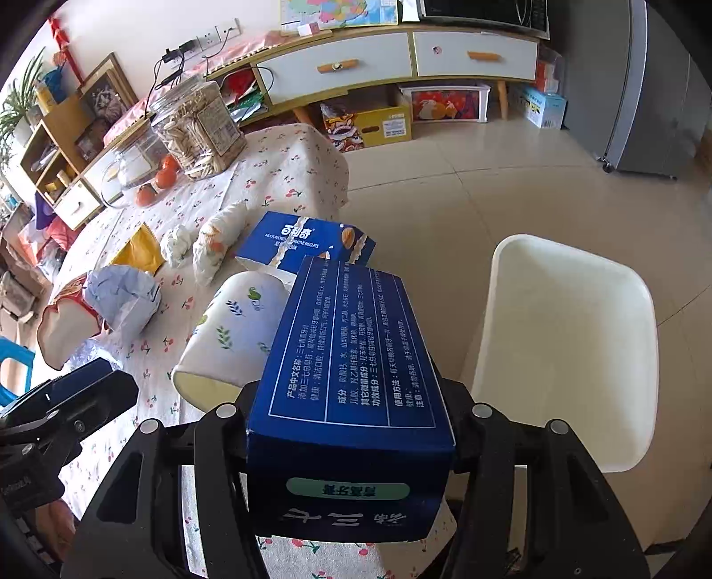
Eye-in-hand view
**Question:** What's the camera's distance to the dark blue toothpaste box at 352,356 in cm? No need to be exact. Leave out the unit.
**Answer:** 9

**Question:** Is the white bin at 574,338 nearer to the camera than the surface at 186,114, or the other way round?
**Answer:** surface at 186,114

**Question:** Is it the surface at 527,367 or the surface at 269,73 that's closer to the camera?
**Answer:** surface at 527,367

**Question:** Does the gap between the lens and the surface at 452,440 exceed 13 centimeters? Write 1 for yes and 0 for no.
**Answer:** 0

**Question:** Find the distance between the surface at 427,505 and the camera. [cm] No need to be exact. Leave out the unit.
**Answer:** 6

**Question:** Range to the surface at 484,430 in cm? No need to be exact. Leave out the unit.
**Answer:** 7

